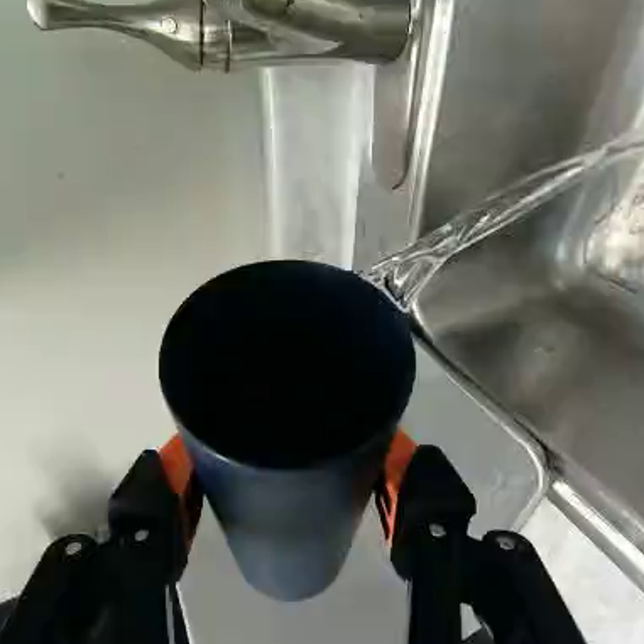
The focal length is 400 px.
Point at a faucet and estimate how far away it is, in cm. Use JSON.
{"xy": [249, 14], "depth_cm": 21.9}
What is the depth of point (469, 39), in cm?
30.6
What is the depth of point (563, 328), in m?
0.414
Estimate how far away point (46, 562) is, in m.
0.114
